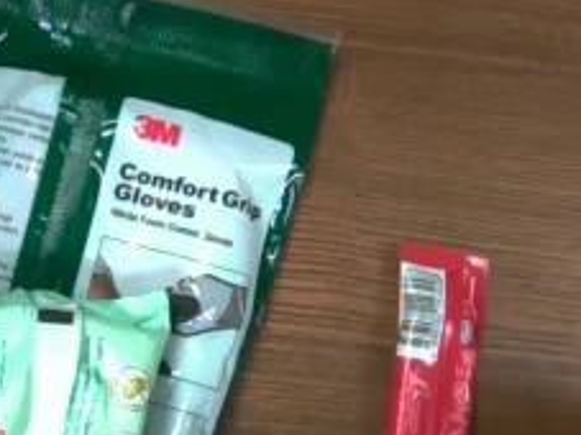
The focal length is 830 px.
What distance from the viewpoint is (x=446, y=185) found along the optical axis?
0.309 m

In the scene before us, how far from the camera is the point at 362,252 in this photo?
0.299 metres

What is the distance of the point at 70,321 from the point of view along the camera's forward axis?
23.5 centimetres

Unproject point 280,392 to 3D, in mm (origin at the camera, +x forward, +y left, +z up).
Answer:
(286, 4, -60)

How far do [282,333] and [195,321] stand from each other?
0.119 feet

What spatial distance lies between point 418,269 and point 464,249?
2.2 cm

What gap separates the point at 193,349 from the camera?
0.265m

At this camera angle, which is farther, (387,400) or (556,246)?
(556,246)

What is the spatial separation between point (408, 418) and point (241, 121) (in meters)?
0.115

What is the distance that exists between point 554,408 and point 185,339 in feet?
0.450

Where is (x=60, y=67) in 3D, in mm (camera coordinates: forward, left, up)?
(271, 77, 50)

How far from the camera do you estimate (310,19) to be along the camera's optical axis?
305 millimetres

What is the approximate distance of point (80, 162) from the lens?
266mm

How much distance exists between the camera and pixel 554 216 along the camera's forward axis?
0.317m

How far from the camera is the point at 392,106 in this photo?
30.8cm

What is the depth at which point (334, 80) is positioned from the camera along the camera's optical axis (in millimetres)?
304

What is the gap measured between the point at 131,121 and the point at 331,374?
4.35 inches

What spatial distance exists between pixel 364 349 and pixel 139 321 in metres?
0.084

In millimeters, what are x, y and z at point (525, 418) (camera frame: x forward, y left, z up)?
(306, -82, -71)
